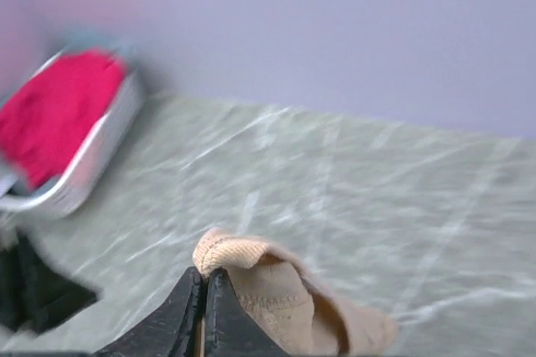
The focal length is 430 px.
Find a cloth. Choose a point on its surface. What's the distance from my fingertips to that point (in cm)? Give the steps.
Where the fingertips would meet: pixel (206, 278), depth ≈ 14.9 cm
Cloth: pixel (39, 128), depth ≈ 76.8 cm
Forward = object depth - fingertip depth = 76.8 - 14.9 = 61.9 cm
Right of the fingertips ≈ -32.1 cm
Down from the fingertips ≈ -19.1 cm
Total distance = √(forward² + right² + down²) = √(61.9² + (-32.1)² + (-19.1)²) = 72.3 cm
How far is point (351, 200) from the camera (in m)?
0.603
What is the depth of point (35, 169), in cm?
75.7
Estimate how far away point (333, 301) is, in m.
0.211
